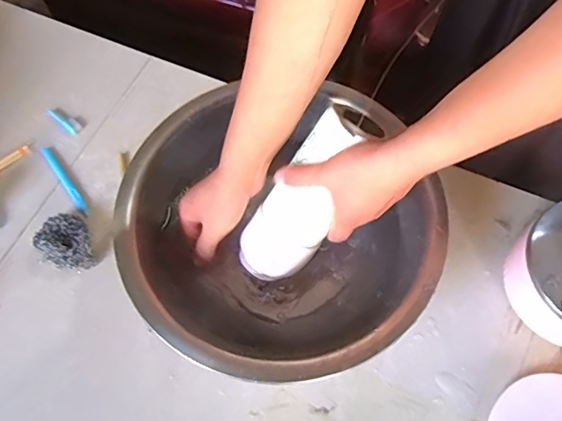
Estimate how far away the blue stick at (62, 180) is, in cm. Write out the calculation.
Edges: (45, 146), (87, 214)
True size: about 10.2 cm
Apparent size = sqrt((87 - 45)^2 + (214 - 146)^2) = 80 px
Focal length: about 470 px
Depth = focal length * true size / apparent size = 470 * 10.2 / 80 = 59.9 cm
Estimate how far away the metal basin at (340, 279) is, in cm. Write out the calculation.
Edges: (112, 227), (447, 227)
True size: about 35.6 cm
Apparent size = 447 - 112 = 335 px
Depth = focal length * true size / apparent size = 470 * 35.6 / 335 = 49.9 cm
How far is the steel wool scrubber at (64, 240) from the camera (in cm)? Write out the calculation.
Edges: (32, 240), (91, 240)
True size: about 6.9 cm
Apparent size = 91 - 32 = 59 px
Depth = focal length * true size / apparent size = 470 * 6.9 / 59 = 55.0 cm
